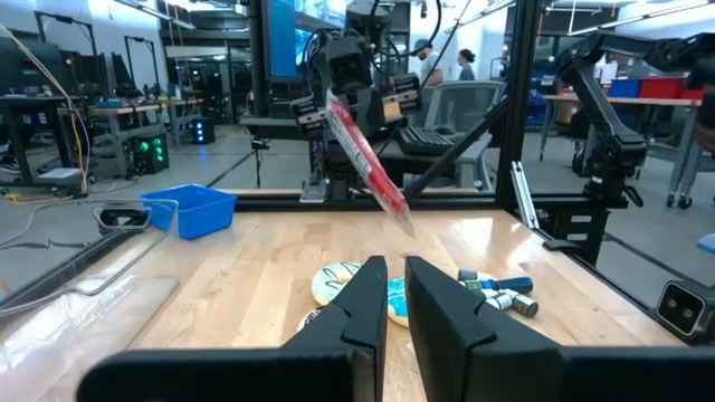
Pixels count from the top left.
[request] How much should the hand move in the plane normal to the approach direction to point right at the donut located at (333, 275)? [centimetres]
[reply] Left: 4.5 cm, then down: 18.5 cm.
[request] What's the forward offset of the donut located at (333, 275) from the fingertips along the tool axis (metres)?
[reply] 0.303 m.
